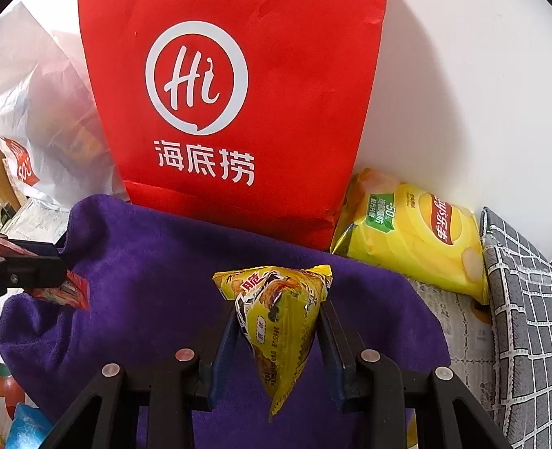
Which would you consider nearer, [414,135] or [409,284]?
[409,284]

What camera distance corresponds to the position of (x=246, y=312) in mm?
95

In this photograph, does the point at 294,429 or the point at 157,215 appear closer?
the point at 294,429

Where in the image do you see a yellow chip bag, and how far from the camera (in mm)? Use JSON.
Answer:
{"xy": [412, 236], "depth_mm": 202}

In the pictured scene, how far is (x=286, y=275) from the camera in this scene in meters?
0.101

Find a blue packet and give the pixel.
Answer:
(25, 436)

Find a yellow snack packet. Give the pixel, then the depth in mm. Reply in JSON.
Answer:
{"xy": [280, 317], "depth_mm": 85}

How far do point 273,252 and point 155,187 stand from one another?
13.2 cm

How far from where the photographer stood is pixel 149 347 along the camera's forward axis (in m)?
0.160

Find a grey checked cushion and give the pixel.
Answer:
[530,334]

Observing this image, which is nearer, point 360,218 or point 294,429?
point 294,429

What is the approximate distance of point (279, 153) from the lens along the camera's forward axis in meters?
0.159

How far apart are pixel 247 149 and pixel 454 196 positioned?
257 mm

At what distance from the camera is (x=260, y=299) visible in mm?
91

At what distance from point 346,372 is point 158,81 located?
0.198 m

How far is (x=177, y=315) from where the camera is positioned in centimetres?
18.2

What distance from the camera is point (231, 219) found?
0.216 metres

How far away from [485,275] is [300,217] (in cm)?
20.8

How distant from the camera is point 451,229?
0.692ft

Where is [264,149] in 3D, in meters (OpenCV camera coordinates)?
(-0.007, -0.049, 0.160)

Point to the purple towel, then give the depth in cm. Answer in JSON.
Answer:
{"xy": [143, 260], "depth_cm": 21.4}

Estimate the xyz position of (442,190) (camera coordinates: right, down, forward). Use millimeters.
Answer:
(200, -45, 255)
